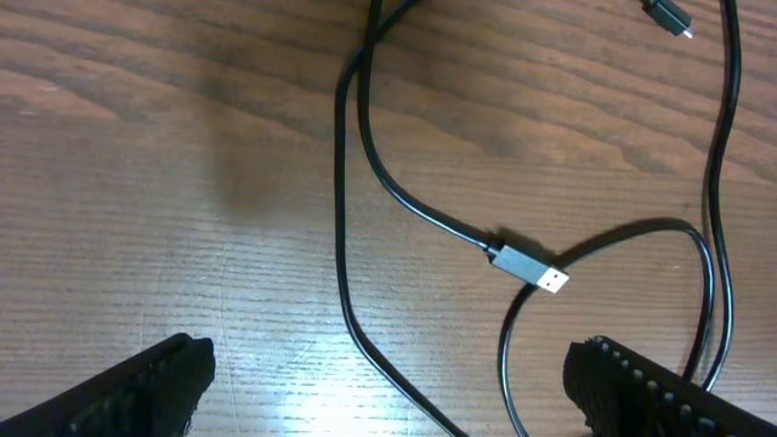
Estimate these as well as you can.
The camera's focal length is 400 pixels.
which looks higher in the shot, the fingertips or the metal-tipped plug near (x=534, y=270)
The metal-tipped plug near (x=534, y=270).
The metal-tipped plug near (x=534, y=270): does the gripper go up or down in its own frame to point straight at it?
Down.
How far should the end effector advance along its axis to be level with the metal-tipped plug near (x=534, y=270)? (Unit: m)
Approximately 0.095 metres.
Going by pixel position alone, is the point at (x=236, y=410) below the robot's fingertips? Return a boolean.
True.
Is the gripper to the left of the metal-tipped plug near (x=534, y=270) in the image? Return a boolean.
True
